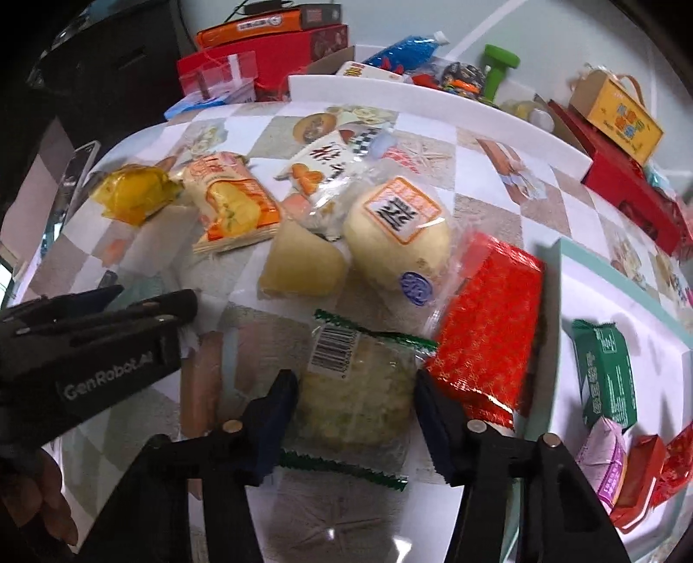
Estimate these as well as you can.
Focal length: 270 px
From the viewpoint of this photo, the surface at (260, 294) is 148 millimeters away.
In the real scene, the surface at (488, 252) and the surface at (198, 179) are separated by 196 millimeters, point to point.
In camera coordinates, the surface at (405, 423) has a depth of 104 millimeters.
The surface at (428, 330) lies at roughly 138 millimeters from the camera.
